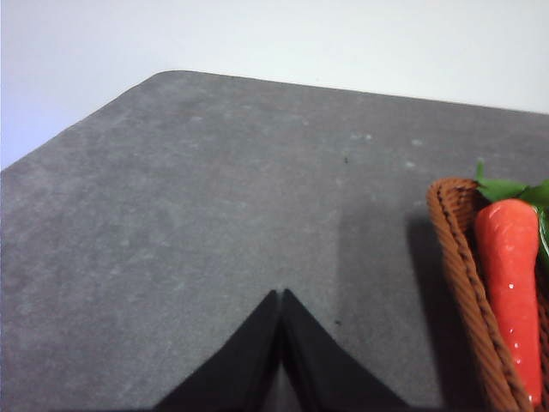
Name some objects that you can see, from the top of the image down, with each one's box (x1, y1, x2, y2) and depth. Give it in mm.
- green leafy vegetable: [476, 161, 528, 203]; 306 mm
- brown wicker basket: [427, 178, 549, 412]; 310 mm
- red chili pepper: [474, 199, 541, 406]; 270 mm

